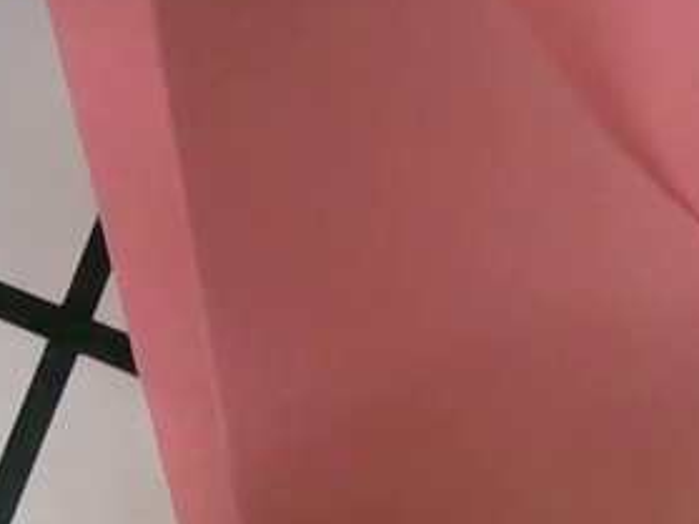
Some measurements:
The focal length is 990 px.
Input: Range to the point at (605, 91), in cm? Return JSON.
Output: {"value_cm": 10.1}
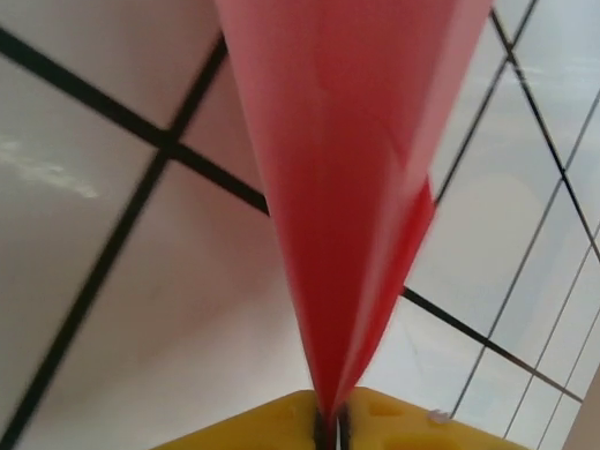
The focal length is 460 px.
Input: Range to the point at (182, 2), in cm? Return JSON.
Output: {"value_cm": 9.1}
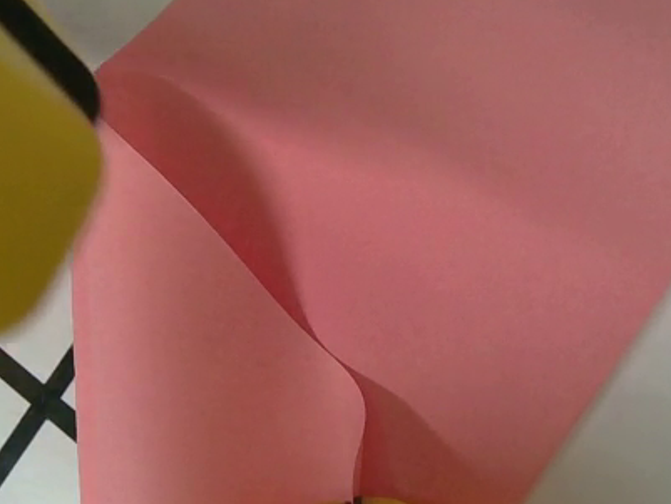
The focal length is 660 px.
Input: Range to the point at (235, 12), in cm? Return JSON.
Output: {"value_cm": 11.8}
